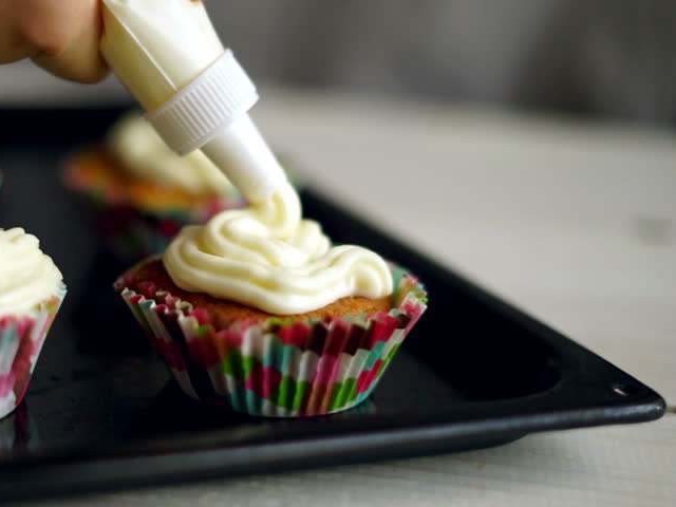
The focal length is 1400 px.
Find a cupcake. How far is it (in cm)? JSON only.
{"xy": [273, 312], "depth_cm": 31.2}
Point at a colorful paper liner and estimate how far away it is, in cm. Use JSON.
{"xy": [277, 353], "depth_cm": 31.0}
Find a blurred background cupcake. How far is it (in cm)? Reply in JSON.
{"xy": [146, 188], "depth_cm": 47.0}
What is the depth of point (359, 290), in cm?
32.6
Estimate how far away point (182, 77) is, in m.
0.313
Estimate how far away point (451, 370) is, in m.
0.346
